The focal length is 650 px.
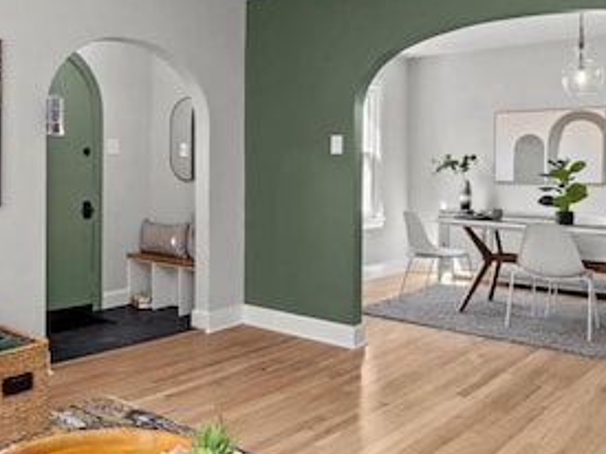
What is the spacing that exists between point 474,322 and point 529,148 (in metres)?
2.87

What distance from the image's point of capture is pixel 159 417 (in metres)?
3.27

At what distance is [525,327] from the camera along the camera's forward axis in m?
5.71

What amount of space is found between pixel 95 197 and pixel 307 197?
1.78 m

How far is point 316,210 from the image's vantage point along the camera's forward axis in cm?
492

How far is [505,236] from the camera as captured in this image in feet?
26.1

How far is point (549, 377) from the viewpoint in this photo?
4.46m

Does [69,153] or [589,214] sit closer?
[69,153]

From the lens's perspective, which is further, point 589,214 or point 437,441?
point 589,214

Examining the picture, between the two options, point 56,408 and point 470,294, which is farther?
point 470,294

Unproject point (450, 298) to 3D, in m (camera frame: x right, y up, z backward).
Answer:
(1.31, -0.65, -6.71)

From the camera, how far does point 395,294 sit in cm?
690

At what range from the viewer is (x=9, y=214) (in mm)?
3444

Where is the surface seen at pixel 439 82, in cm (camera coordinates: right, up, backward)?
(159, 179, -836)

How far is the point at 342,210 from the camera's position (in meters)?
4.80

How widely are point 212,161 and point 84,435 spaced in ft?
10.6

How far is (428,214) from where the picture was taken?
860cm

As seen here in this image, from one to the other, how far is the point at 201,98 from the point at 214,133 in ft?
0.97

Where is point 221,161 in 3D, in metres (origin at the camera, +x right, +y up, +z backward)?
(-0.65, 0.51, -5.00)

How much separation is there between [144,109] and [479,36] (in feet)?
11.8

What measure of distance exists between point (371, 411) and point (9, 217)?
2.22 metres

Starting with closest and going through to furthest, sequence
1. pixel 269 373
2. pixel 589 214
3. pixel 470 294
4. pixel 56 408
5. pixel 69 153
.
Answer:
pixel 56 408 < pixel 269 373 < pixel 69 153 < pixel 470 294 < pixel 589 214

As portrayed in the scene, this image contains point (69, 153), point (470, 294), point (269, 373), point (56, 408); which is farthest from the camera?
point (470, 294)
